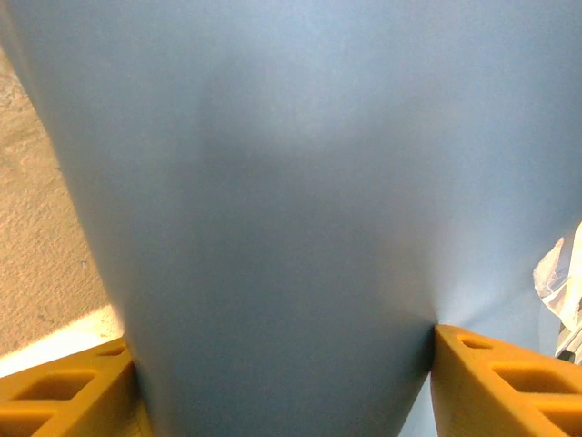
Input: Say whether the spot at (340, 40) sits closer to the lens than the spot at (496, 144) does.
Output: yep
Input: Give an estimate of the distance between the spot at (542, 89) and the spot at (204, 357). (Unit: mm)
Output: They're about 98 millimetres apart.
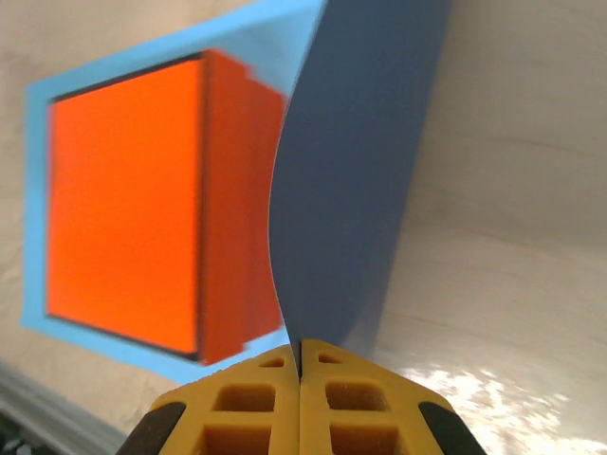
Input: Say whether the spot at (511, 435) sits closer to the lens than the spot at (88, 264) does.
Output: yep
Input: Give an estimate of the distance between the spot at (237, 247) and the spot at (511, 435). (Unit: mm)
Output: They're about 155 millimetres apart.
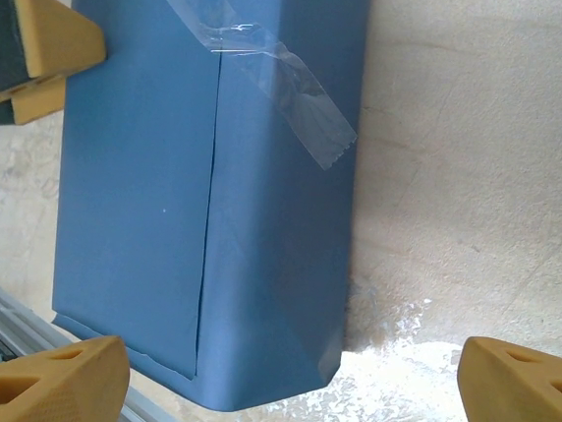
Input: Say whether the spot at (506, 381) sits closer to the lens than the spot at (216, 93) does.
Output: yep
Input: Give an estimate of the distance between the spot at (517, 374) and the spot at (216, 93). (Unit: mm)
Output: They're about 120 millimetres apart.
